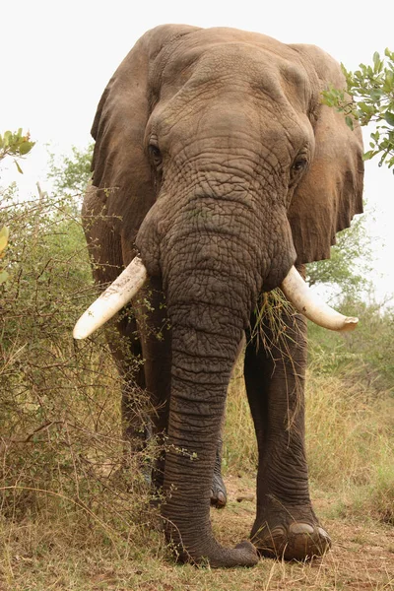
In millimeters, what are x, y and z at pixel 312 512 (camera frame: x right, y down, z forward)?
(632, 1186, 11562)

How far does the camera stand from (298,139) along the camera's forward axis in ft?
33.9

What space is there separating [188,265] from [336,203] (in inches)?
106

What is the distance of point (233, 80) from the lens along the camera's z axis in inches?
396

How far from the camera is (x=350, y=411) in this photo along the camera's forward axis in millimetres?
20875

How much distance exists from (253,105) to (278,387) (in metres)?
2.08

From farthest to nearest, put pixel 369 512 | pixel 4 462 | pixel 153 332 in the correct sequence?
pixel 369 512 → pixel 153 332 → pixel 4 462

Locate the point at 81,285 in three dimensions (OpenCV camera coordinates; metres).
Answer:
(-0.58, -0.05, 10.62)

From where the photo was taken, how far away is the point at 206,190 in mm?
9602

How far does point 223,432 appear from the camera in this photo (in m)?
17.8

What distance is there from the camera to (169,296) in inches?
383

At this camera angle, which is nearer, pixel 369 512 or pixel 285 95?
pixel 285 95

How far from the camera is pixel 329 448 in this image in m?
18.5

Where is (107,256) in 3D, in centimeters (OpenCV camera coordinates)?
(-63, -27, 1486)

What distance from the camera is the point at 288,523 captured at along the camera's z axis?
1121cm

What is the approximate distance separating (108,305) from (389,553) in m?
2.80

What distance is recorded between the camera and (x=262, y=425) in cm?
1181

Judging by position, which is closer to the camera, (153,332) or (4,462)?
(4,462)

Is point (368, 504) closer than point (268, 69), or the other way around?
point (268, 69)

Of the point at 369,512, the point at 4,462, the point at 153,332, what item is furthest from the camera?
the point at 369,512

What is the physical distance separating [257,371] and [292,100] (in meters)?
1.87

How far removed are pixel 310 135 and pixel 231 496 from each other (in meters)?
5.43

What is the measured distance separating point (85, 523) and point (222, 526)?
110 inches
